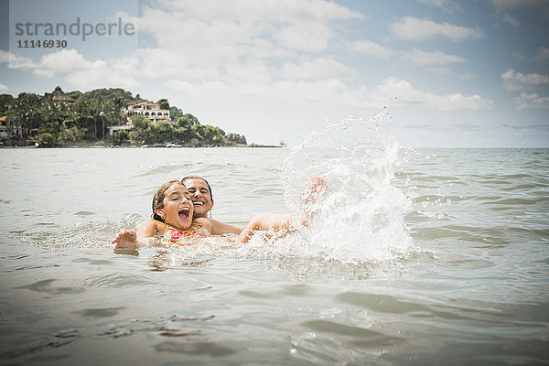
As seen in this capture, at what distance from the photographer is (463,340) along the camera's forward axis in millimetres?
1987

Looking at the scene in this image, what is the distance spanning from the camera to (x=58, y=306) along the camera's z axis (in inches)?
96.7

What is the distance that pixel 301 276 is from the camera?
3.07 meters

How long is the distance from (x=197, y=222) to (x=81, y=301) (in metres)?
2.56

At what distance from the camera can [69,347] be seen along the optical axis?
1879 millimetres

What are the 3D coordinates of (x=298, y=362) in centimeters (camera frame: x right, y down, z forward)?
(11, 82, 176)

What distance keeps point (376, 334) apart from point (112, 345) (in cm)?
136

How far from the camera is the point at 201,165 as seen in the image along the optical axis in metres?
17.4

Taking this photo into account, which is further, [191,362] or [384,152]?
[384,152]

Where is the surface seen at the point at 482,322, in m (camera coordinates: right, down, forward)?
(1.20, 0.81, 2.23)

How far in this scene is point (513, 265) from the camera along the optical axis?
3541 mm

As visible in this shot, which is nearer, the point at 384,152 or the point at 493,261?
the point at 493,261

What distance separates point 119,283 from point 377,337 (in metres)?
1.95

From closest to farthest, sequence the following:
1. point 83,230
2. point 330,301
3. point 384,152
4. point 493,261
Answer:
point 330,301 < point 493,261 < point 384,152 < point 83,230

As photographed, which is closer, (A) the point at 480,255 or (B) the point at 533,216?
(A) the point at 480,255

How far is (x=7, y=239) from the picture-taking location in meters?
4.86

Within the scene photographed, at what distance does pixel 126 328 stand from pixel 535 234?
16.3 feet

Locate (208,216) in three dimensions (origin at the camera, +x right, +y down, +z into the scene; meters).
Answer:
(-1.05, 0.53, 6.07)

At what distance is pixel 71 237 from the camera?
5203 mm

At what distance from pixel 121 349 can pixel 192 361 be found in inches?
15.2

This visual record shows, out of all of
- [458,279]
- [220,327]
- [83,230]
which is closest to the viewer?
[220,327]

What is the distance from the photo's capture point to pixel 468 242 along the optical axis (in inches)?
180

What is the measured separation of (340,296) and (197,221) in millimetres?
2907
